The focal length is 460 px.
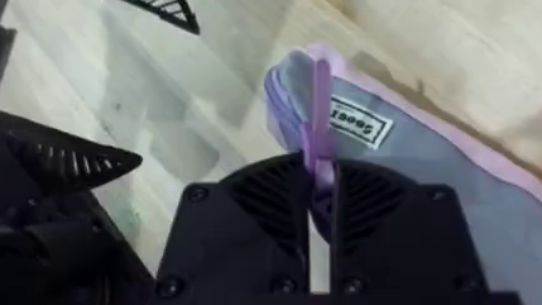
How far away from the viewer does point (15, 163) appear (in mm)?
286

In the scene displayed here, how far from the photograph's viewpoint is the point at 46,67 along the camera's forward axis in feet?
1.688

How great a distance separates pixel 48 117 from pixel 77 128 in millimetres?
49

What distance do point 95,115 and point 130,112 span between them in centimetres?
5.0

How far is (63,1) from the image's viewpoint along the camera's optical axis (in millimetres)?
495

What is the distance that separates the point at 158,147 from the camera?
1.414 feet

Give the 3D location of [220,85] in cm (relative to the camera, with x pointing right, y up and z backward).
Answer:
(-4.2, 5.6, -39.0)

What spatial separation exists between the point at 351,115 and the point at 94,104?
333 millimetres

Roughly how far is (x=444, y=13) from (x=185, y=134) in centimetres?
23.8

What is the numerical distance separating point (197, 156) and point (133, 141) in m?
0.079

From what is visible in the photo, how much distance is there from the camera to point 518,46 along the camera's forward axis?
26.5 cm

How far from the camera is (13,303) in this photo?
0.376 meters

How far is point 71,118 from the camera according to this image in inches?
19.52

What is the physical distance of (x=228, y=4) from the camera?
38.1 cm

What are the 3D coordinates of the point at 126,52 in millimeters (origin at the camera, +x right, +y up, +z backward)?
(-135, 95, -448)

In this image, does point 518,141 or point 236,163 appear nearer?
point 518,141

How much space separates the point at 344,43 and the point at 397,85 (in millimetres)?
51

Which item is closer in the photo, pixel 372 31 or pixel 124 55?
pixel 372 31

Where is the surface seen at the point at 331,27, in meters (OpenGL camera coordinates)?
(0.045, 0.092, -0.331)

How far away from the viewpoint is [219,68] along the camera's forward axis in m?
0.390

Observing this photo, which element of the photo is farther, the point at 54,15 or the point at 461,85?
the point at 54,15

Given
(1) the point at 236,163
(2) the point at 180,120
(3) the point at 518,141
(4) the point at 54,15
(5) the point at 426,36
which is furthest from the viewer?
(4) the point at 54,15

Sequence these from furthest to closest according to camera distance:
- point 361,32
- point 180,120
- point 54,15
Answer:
point 54,15 → point 180,120 → point 361,32
